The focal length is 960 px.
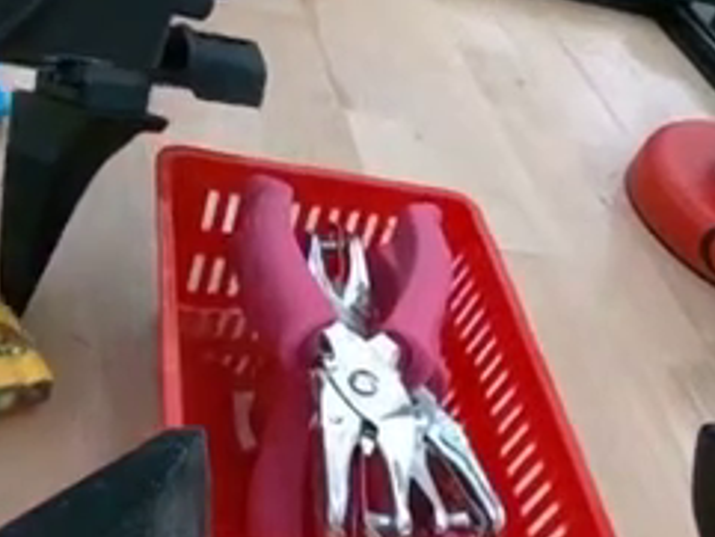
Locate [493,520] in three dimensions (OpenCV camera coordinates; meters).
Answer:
(0.033, 0.062, 0.233)

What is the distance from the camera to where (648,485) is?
34.6cm

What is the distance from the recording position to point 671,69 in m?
0.669

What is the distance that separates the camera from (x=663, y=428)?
372mm

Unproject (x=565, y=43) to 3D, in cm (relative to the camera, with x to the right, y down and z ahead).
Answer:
(13.7, -14.9, 63.9)

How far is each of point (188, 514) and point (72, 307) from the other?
0.240 meters

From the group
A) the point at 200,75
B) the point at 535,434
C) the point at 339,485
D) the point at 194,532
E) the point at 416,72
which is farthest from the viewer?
the point at 416,72

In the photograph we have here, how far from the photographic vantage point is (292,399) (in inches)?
9.72

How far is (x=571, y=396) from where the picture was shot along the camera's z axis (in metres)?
0.370

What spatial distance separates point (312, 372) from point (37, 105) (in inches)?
4.91

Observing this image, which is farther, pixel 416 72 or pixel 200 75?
pixel 416 72

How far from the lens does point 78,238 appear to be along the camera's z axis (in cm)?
34.7

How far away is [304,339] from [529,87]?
14.34 inches

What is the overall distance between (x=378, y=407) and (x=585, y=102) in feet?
1.289

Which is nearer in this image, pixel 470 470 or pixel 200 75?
pixel 470 470

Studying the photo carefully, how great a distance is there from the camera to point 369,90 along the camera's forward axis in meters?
0.503

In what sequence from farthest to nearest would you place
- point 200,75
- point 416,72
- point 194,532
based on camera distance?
point 416,72 → point 200,75 → point 194,532

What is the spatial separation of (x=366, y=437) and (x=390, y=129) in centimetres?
27.2

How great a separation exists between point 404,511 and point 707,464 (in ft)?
0.402

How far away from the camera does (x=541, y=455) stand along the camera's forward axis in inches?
10.34

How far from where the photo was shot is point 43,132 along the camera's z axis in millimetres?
292

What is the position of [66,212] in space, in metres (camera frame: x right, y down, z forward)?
(-0.091, -0.017, 0.301)
